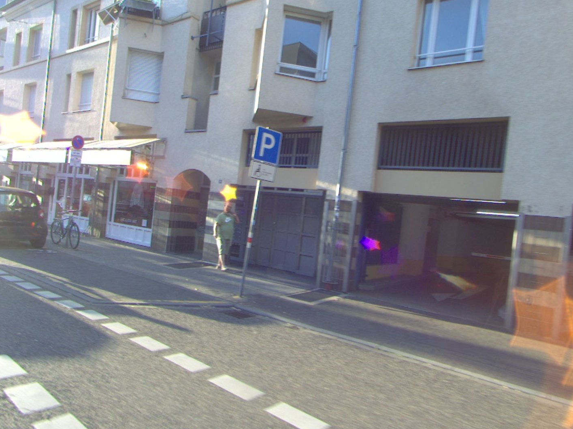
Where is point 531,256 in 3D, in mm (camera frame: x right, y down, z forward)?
(4344, 727, 7123)

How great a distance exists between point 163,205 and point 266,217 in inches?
137

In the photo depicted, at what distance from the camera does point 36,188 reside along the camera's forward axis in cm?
1816

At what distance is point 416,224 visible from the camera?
13.1 metres

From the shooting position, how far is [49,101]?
18236 mm

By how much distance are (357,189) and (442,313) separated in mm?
3112

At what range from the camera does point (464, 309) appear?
342 inches

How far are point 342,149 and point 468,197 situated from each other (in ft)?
9.68

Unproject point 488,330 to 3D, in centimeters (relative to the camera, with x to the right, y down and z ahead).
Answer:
(355, 196, 703)

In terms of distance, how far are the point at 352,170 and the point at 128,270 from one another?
5.70m

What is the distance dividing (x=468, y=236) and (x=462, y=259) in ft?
3.35

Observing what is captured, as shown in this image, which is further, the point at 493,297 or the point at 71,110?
the point at 71,110

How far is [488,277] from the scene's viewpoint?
16009 millimetres

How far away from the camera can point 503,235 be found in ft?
63.8

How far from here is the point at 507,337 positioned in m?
6.71

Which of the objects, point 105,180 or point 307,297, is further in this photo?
point 105,180

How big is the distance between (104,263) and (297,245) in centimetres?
520

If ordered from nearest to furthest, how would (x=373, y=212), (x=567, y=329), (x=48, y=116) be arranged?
(x=567, y=329), (x=373, y=212), (x=48, y=116)

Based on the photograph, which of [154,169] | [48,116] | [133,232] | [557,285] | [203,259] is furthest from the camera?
[48,116]

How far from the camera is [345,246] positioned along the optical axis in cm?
921

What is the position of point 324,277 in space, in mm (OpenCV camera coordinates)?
(885, 1421, 9363)

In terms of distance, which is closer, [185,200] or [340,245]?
[340,245]

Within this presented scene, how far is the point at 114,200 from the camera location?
1515 cm
